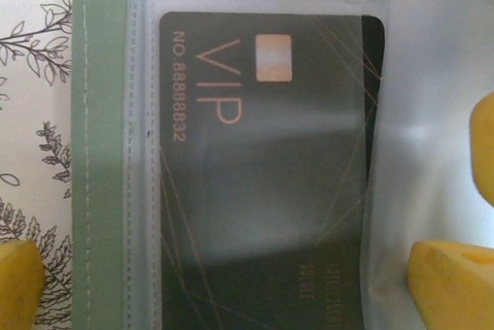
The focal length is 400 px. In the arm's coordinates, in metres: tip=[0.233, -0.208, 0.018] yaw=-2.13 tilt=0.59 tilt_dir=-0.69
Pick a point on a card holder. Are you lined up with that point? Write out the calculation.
Card holder: pixel (232, 292)
Going straight down, the gripper lands at: (239, 256)
Error right in the picture ≈ -0.002 m
Error up in the picture ≈ -0.008 m
Picture right, in the arm's axes = (cos(yaw), sin(yaw)) = (cos(-2.13), sin(-2.13)) = (-0.531, -0.848)
Picture up, in the arm's axes = (-sin(yaw), cos(yaw)) = (0.848, -0.531)
Move = error right × picture right + error up × picture up = -0.002 × (-0.531, -0.848) + (-0.008) × (0.848, -0.531) = (-0.006, 0.006) m
Goal = tip + move = (0.233, -0.208) + (-0.006, 0.006) = (0.227, -0.202) m
Distance to move = √((-0.006)² + 0.006²) = 0.008 m
Lined up (within 0.02 m)? 0.008 < 0.02, so yes
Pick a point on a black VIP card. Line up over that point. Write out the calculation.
Black VIP card: pixel (268, 96)
Going straight down, the gripper lands at: (239, 256)
Error right in the picture ≈ 0.007 m
Error up in the picture ≈ 0.038 m
Picture right, in the arm's axes = (cos(yaw), sin(yaw)) = (cos(-2.13), sin(-2.13)) = (-0.531, -0.848)
Picture up, in the arm's axes = (-sin(yaw), cos(yaw)) = (0.848, -0.531)
Move = error right × picture right + error up × picture up = 0.007 × (-0.531, -0.848) + 0.038 × (0.848, -0.531) = (0.029, -0.026) m
Goal = tip + move = (0.233, -0.208) + (0.029, -0.026) = (0.262, -0.234) m
Distance to move = √(0.029² + (-0.026)²) = 0.039 m
Already lined up (within 0.02 m)? 0.039 ≥ 0.02, so no
